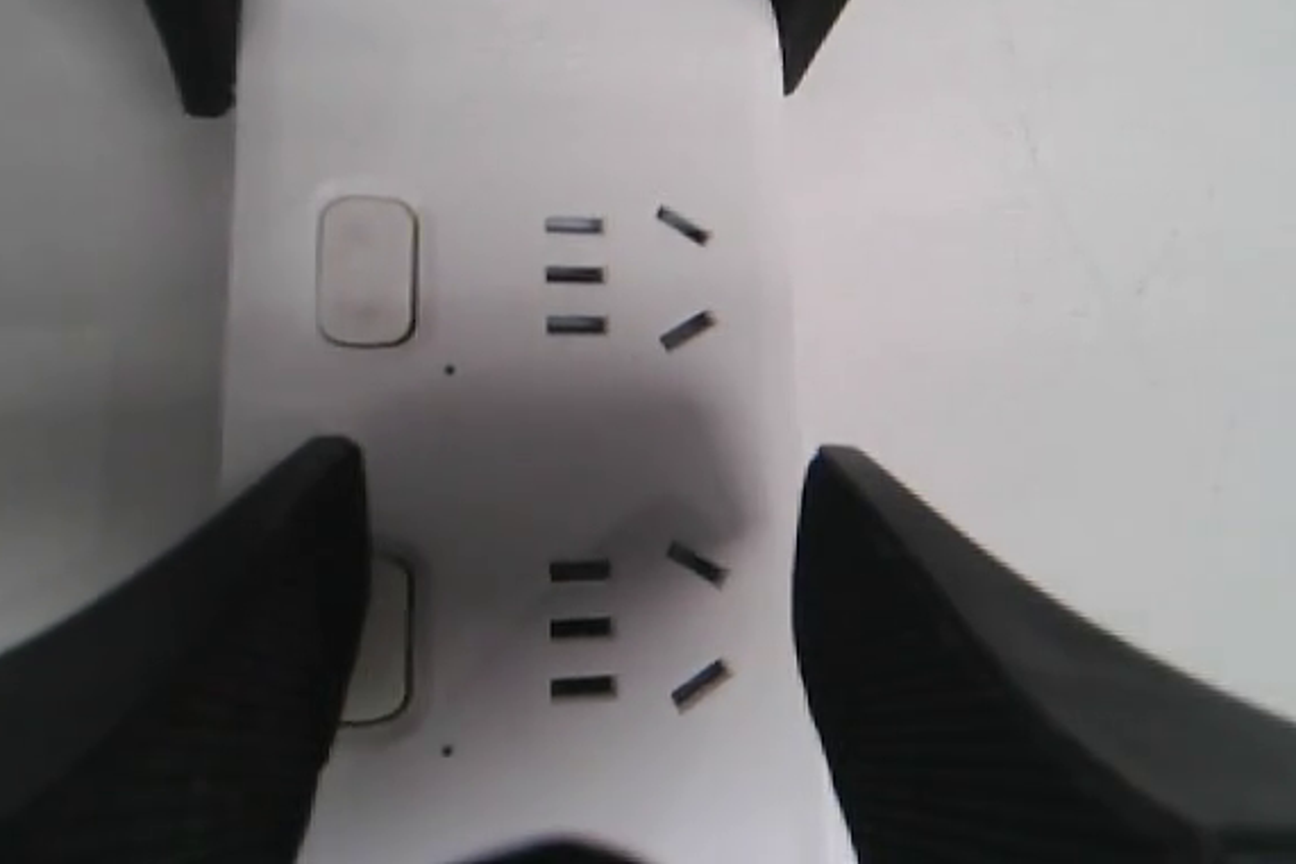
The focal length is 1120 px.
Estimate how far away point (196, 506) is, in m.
0.147
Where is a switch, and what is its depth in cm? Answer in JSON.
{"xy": [366, 234], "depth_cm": 13.1}
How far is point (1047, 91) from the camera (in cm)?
19.1
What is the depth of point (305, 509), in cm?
9.8
